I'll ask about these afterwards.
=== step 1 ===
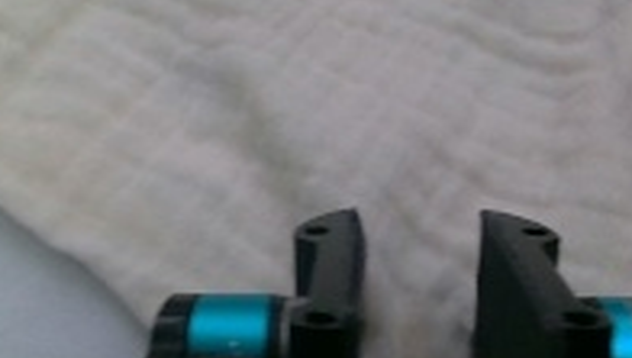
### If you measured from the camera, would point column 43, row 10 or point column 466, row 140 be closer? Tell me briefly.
I'd say point column 466, row 140.

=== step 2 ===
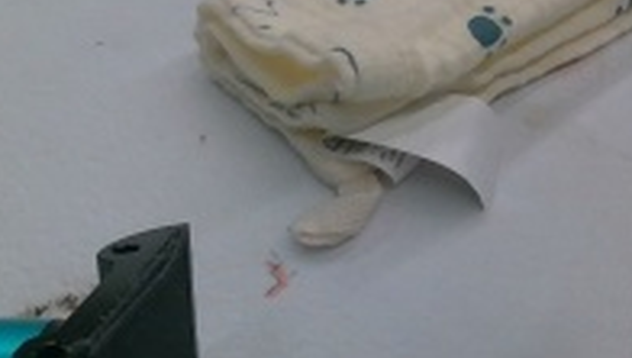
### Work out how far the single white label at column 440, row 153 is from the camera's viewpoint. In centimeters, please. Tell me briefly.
It's roughly 18.2 cm from the lens.

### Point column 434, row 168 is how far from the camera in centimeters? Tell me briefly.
Point column 434, row 168 sits about 19.6 cm away.

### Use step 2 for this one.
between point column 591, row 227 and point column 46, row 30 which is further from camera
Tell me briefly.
Farther: point column 46, row 30

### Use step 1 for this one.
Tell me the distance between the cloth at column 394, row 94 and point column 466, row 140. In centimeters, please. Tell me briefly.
Best guess: 1.6 cm.

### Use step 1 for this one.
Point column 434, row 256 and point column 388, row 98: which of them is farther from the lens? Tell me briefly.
That's point column 388, row 98.

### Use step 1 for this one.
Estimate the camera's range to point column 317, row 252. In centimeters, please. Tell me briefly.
That's 8.7 cm.

